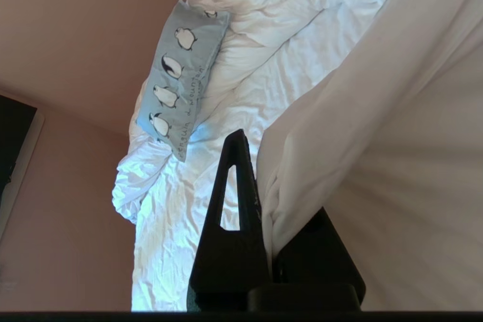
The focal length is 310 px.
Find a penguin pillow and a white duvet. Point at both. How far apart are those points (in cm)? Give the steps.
Penguin pillow: at (196, 26), depth ≈ 108.9 cm
White duvet: at (302, 19), depth ≈ 93.9 cm
Difference in the image plane ≈ 34.7 cm
Depth difference = 108.9 - 93.9 = 15.0 cm
Straight-line distance = sqrt(difference in the image plane^2 + depth difference^2) = sqrt(34.7^2 + 15.0^2) = 37.8 cm
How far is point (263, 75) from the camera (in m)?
1.080
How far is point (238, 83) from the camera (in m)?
1.170
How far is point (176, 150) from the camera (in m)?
1.201
